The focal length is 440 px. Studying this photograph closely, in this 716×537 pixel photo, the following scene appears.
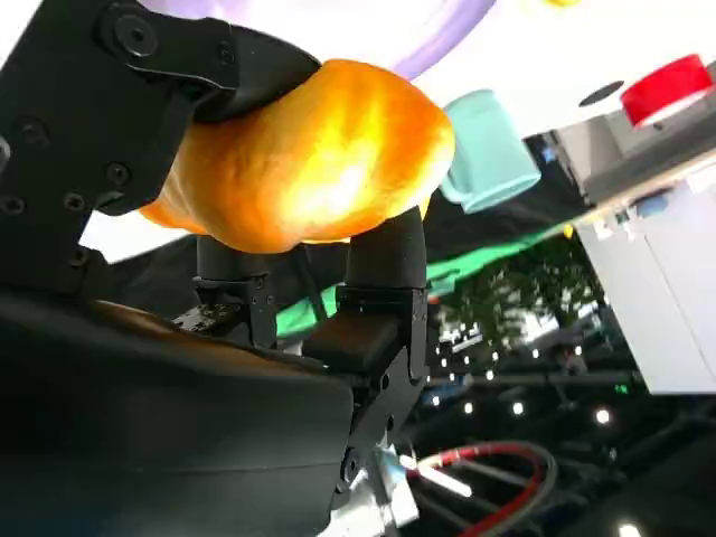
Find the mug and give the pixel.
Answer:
(487,157)

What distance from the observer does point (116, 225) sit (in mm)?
356

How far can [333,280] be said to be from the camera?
0.873 m
